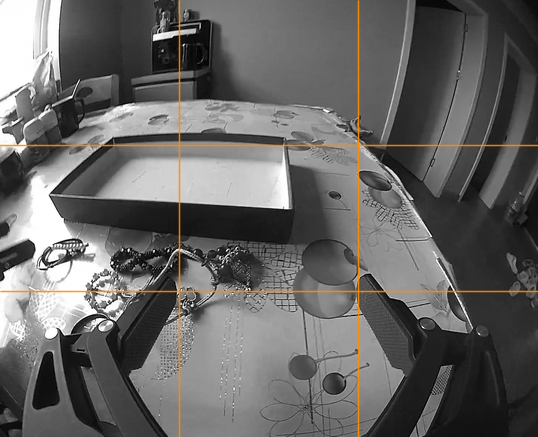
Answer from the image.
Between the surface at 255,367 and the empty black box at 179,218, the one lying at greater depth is the empty black box at 179,218.
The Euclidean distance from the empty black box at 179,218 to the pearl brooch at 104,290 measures 10.0cm.
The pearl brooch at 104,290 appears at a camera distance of 15.1cm.
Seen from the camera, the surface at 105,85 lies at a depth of 59.2cm.
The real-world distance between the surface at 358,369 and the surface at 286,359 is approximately 5.5cm.
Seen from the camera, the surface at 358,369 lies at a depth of 12.6cm.
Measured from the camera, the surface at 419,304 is 16.7cm away.
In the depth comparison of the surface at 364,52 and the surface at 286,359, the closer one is the surface at 286,359.
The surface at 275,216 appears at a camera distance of 19.1cm.
